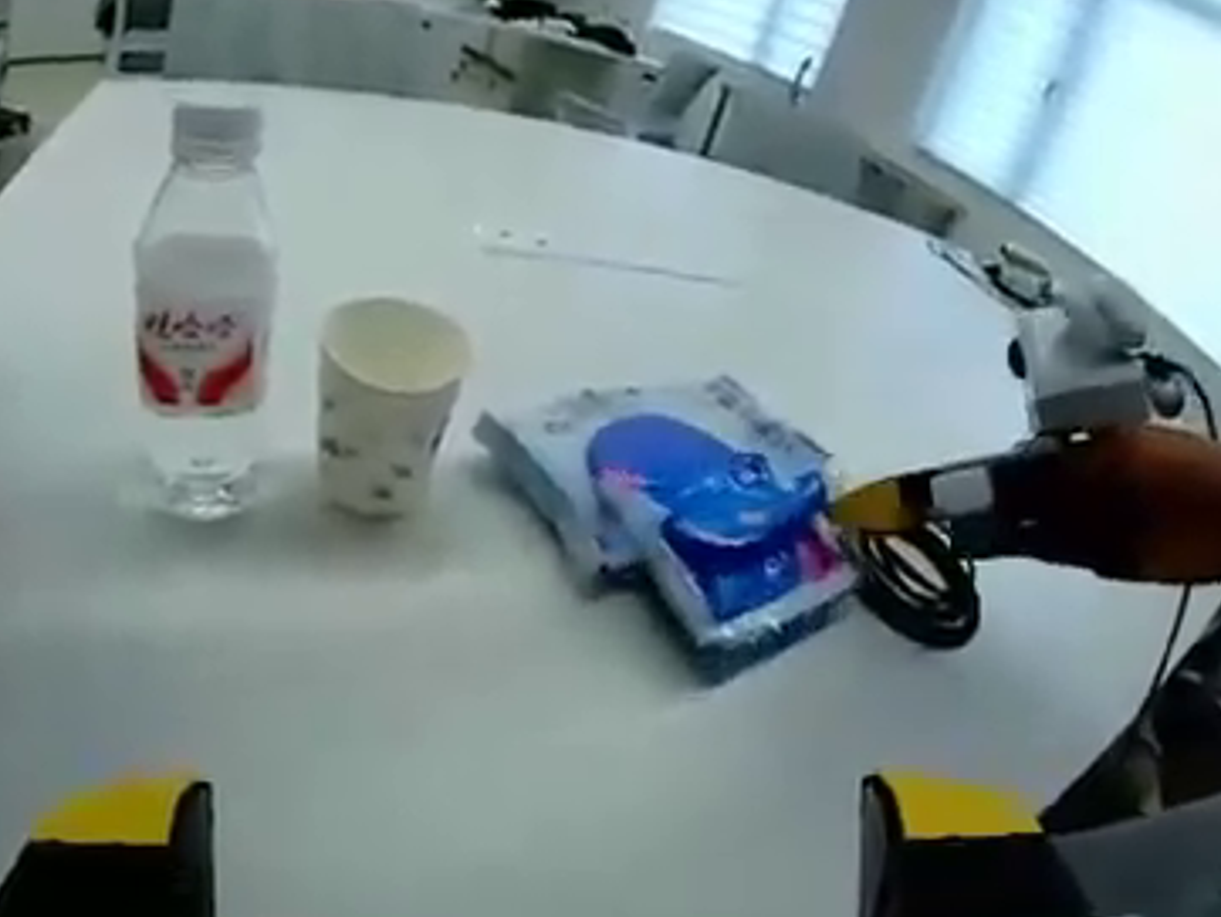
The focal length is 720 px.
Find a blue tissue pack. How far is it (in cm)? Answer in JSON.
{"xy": [678, 488], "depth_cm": 36.2}
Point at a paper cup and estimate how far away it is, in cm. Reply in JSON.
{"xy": [394, 353], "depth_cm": 29.2}
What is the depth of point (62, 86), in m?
3.17
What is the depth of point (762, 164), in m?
1.75
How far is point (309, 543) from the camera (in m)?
0.29
